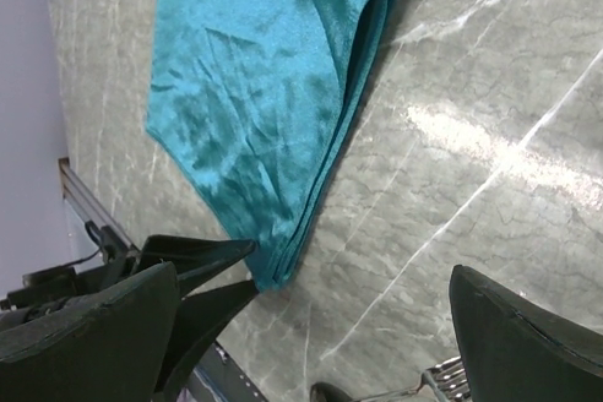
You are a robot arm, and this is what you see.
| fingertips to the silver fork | 17 centimetres. |
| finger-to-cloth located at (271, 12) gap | 22 centimetres. |
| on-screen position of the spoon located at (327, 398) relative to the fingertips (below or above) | Below. |
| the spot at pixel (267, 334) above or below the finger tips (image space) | Below. |
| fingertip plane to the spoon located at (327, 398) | 5 centimetres. |
